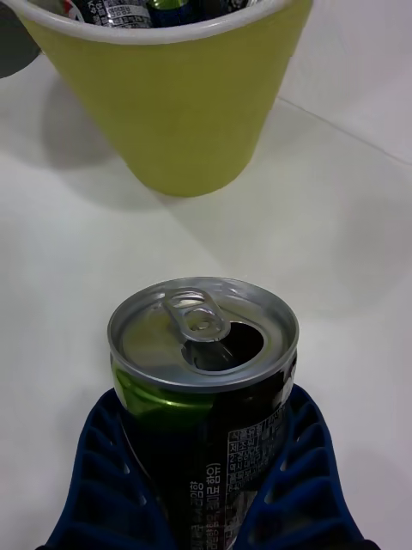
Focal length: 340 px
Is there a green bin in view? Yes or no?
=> Yes
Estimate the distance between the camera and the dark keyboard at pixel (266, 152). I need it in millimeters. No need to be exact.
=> Dark keyboard not found
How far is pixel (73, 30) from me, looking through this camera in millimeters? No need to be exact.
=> About 148 millimeters
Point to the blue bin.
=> Not in frame
